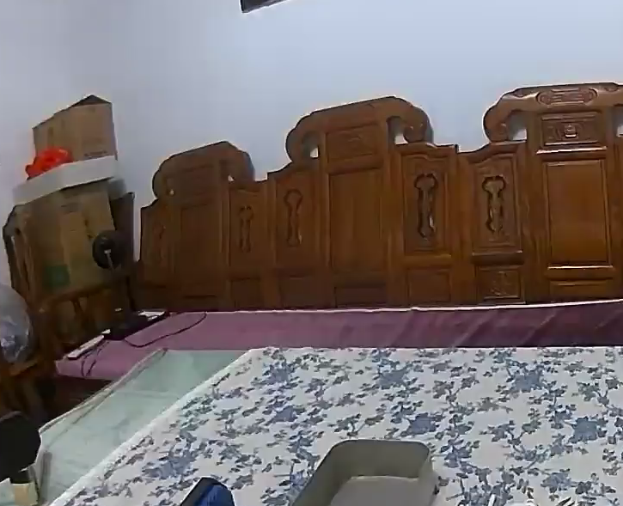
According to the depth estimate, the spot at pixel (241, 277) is 2.01 m from the camera.
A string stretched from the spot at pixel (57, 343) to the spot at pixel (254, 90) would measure 1.23 m.
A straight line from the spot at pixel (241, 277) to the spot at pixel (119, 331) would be 0.55 m long.
